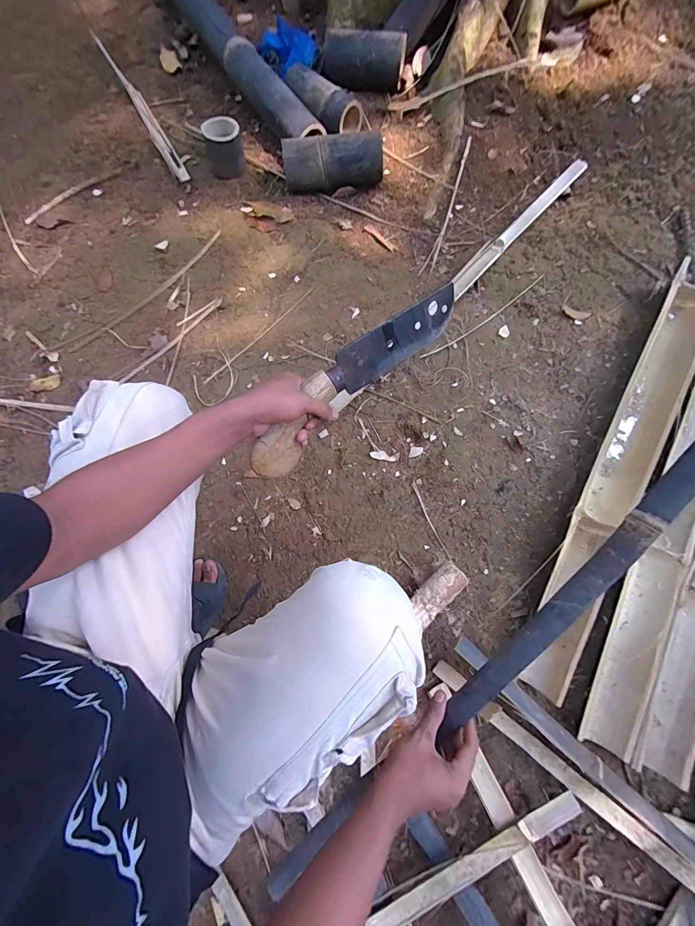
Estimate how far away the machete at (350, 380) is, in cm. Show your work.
Endpoints: (250, 468), (451, 283)
Real size ≈ 38.6 cm
Size in pixels = √((451 − 250)² + (468 − 283)²) = 273 px
Focal length ≈ 360 px
Distance from the camera = focal length × real size / size in pixels = 360 × 38.6 / 273 = 50.9 cm
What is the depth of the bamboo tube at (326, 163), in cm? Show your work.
Endpoints: (282, 168), (383, 159)
Real size ≈ 25.5 cm
Size in pixels = √((383 − 282)² + (168 − 159)²) = 101 px
Distance from the camera = focal length × real size / size in pixels = 360 × 25.5 / 101 = 90.9 cm
